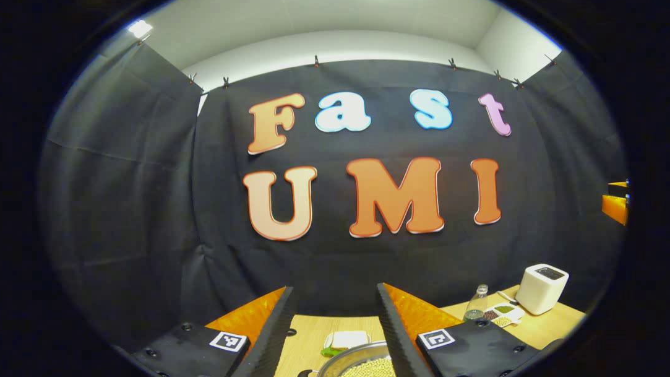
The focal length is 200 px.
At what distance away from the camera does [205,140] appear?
798mm

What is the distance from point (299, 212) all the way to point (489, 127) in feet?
3.015

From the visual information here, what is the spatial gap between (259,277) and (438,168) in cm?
89.7

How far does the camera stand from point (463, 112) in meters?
0.673

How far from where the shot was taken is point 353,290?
0.702 meters

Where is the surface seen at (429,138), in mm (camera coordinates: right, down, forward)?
(362, -221, 679)

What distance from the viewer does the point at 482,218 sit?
2.092ft

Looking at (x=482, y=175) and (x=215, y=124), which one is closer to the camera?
(x=482, y=175)

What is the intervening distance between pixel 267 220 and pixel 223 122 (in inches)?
23.76

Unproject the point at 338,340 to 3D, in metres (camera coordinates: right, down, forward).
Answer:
(0.017, 0.596, 0.494)

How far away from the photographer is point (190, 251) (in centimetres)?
62.0

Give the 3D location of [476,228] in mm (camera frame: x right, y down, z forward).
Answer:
(586, 177, 651)

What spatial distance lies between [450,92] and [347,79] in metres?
0.479

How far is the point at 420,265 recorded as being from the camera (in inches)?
26.71

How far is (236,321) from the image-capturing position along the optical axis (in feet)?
0.237

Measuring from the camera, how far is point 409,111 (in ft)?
2.304

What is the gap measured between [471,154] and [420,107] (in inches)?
11.82

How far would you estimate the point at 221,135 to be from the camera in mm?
816

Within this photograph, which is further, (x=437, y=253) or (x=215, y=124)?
(x=215, y=124)

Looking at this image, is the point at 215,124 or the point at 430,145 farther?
the point at 215,124

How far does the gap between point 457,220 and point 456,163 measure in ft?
0.824
